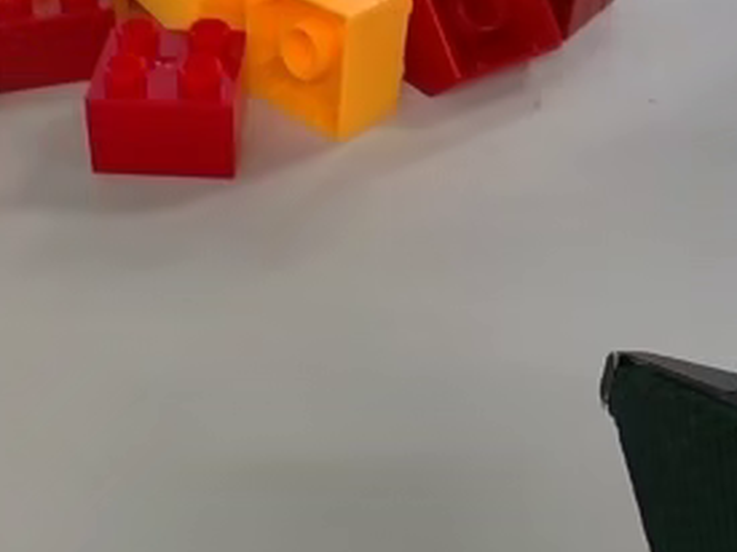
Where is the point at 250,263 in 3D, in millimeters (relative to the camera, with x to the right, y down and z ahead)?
(-22, -2, 196)

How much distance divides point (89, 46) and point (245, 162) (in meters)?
0.048

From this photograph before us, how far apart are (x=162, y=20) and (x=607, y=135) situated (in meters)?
0.102

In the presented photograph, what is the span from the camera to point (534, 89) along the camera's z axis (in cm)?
24.5

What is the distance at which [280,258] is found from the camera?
19.8 centimetres

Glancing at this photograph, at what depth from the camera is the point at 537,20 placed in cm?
24.1

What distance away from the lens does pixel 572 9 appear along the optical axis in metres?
0.253

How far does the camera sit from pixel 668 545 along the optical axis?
9.6 centimetres

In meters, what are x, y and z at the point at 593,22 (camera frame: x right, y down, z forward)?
(0.053, -0.061, 0.270)

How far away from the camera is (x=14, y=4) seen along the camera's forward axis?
224mm

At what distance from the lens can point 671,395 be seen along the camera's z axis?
0.320 feet

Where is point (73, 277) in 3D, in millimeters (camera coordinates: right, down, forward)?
(-54, 0, 190)

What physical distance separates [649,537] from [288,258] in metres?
0.109

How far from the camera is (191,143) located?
208 mm

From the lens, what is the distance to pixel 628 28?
26.9 cm
